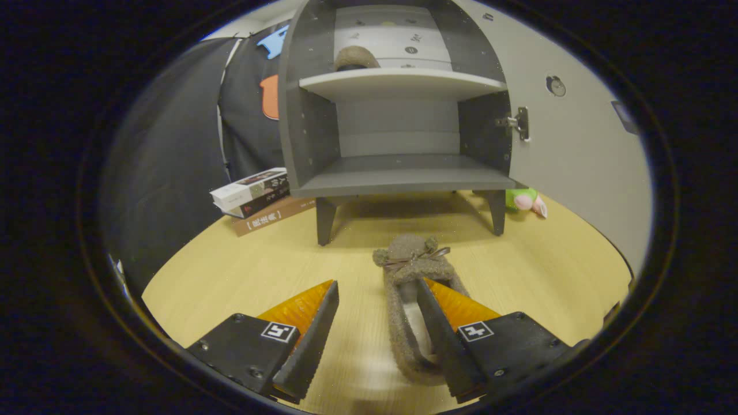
Query: How far does the camera sit from the small plush toy at (524, 200)? I need it in metres.
Result: 0.296
Query: What is the distance between the camera and the hinge at (516, 123)? I need it in metres.
Result: 0.185
Query: How far from the camera would you say the lighter shelf at (401, 85) is? I need it in metres.
Result: 0.281
Query: distance from camera to the point at (527, 260)? I need it in metres.
Result: 0.223
Query: Which is closer: the shoe cabinet at (397, 116), the point at (308, 237)?
Result: point at (308, 237)
Query: Which of the two, the point at (468, 203) or the pale wooden tabletop at (243, 270), is further from the camera?
Result: point at (468, 203)
Query: Which is the closer of the two, the point at (381, 245) or the point at (372, 281)?
Result: point at (372, 281)
